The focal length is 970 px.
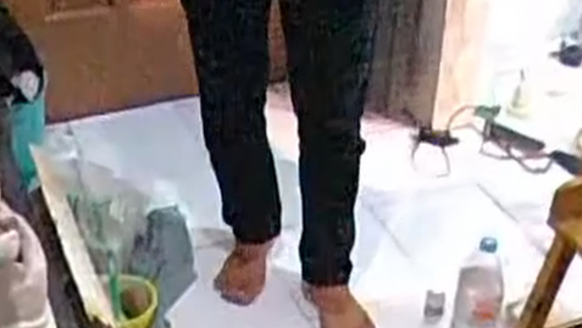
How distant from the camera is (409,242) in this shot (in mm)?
2111

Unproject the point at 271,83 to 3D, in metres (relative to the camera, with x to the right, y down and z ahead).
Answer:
(-0.038, -0.158, 1.910)

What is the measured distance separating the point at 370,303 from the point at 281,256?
0.203 metres

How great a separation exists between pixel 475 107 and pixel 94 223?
108.4 cm

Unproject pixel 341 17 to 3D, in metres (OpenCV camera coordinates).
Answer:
(0.097, -0.285, 1.894)

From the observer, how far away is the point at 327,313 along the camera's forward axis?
1.926 metres

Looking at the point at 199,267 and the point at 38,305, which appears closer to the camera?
the point at 38,305

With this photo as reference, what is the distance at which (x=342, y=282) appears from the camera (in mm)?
1988

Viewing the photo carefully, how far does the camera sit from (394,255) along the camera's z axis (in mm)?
2071

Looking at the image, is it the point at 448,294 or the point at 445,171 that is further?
the point at 445,171

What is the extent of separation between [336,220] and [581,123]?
814 mm

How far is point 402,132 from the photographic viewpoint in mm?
2319

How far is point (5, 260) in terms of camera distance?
85.0 cm

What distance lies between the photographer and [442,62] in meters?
2.354

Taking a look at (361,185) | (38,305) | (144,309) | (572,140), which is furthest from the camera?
(572,140)

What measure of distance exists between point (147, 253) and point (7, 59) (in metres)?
0.492

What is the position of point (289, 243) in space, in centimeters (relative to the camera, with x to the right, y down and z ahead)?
(-0.3, 16.1, 198.6)

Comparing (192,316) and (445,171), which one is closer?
(192,316)

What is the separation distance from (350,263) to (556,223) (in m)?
0.606

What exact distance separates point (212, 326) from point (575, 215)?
0.731 meters

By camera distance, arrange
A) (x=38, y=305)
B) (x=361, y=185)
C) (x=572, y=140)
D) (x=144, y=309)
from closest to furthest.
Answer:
(x=38, y=305), (x=144, y=309), (x=361, y=185), (x=572, y=140)

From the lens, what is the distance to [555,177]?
231.6cm

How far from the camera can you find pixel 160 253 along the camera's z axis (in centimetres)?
200.7
